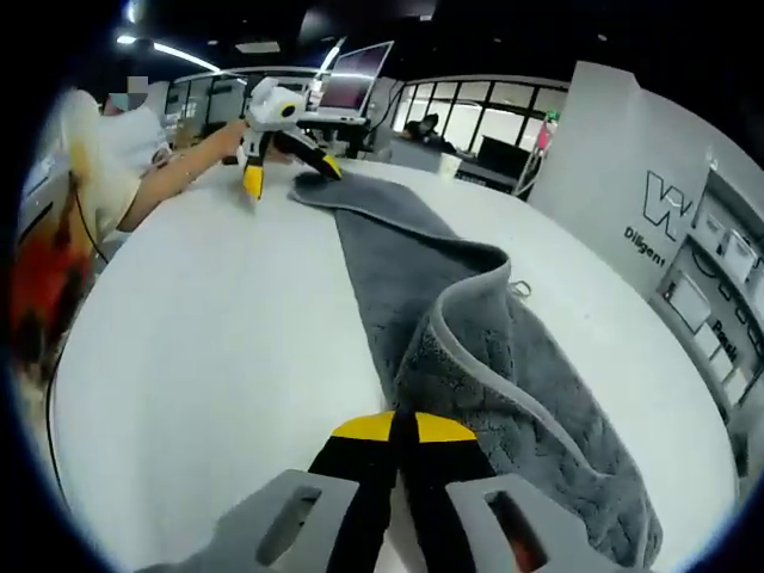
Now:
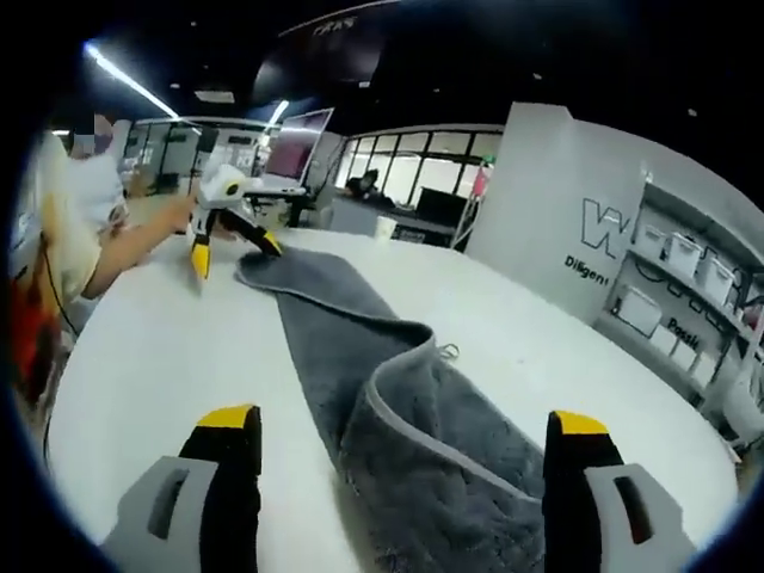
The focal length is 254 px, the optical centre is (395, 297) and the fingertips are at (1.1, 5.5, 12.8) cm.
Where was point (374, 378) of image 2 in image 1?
[440, 303]
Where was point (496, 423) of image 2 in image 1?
[567, 375]
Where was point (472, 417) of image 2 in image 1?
[545, 363]
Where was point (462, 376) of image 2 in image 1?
[535, 318]
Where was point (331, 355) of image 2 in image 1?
[393, 273]
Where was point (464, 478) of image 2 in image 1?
[536, 432]
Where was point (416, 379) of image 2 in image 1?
[488, 309]
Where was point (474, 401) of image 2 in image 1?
[547, 347]
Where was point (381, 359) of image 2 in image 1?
[449, 282]
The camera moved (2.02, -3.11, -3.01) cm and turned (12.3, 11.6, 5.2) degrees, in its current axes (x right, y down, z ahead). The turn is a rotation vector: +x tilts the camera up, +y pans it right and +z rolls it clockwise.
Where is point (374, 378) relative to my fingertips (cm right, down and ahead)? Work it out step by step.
In image 1: (440, 303)
Lens distortion: too large to triangulate
Depth by eye ≈ 19.3 cm
Right of the camera ≈ -1.7 cm
Down from the camera ≈ 6.4 cm
From the fingertips = (right, down, depth) − fingertips = (-1.7, 6.4, 19.3) − (1.1, 5.5, 12.8) = (-2.8, 0.9, 6.5) cm
Would closing now pinch that exact spot? no
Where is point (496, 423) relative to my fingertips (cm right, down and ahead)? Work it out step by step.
In image 1: (567, 375)
Lens distortion: too large to triangulate
Depth by eye ≈ 21.8 cm
Right of the camera ≈ 10.1 cm
Down from the camera ≈ 12.6 cm
From the fingertips = (right, down, depth) − fingertips = (10.1, 12.6, 21.8) − (1.1, 5.5, 12.8) = (9.0, 7.1, 9.0) cm
Would closing now pinch that exact spot? no
